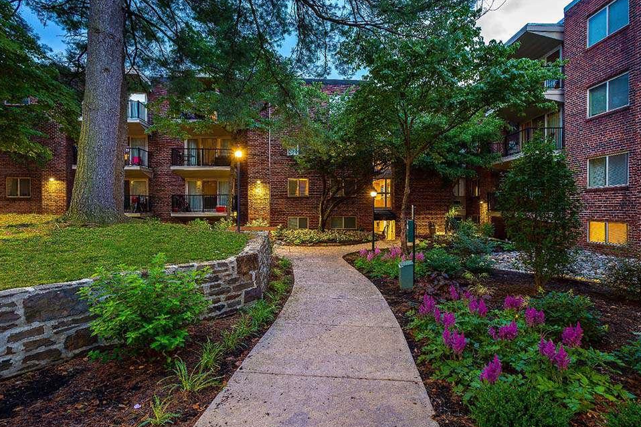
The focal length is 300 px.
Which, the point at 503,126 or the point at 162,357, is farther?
the point at 503,126

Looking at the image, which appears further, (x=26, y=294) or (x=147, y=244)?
(x=147, y=244)

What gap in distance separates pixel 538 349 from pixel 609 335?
1.67 meters

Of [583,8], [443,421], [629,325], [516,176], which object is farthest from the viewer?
[583,8]

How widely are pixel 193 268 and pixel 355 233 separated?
35.7 feet

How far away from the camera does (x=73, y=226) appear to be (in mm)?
5721

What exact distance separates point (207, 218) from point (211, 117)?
5.49 meters

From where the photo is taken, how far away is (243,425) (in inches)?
85.2

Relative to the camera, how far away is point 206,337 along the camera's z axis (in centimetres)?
360

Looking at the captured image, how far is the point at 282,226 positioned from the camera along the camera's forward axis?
617 inches

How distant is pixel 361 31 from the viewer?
692 centimetres

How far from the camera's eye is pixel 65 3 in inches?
329

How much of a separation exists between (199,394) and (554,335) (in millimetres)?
3747

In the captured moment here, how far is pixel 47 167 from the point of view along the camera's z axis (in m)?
15.8

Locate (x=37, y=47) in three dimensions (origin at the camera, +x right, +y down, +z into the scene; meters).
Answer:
(-7.90, -4.65, 8.55)

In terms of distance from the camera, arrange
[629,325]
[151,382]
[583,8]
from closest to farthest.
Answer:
1. [151,382]
2. [629,325]
3. [583,8]

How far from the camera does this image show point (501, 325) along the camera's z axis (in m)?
3.26

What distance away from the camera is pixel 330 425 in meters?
2.15

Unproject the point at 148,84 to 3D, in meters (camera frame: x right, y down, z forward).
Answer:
(-6.12, -4.60, 10.78)

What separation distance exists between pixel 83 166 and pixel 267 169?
33.0 feet

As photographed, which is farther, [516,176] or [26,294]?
[516,176]

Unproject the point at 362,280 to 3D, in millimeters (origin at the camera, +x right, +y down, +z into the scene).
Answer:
(943, 1494, 6656)

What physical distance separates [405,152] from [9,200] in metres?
20.1
